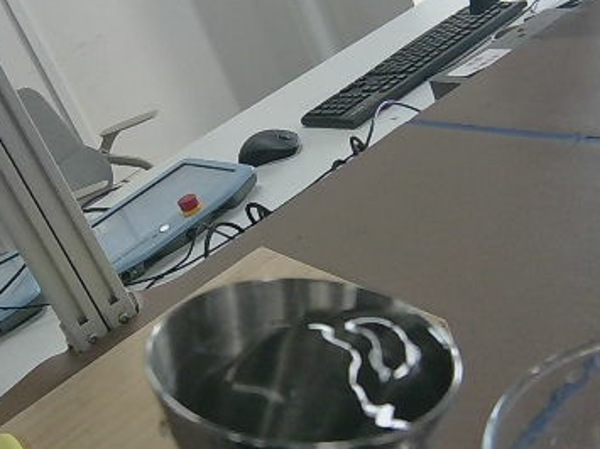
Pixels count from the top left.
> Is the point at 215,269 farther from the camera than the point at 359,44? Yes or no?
no
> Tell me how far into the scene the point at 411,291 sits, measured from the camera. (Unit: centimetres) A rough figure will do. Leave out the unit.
59
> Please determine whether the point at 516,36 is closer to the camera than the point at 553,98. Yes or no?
no
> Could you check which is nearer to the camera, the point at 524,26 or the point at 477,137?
point at 477,137
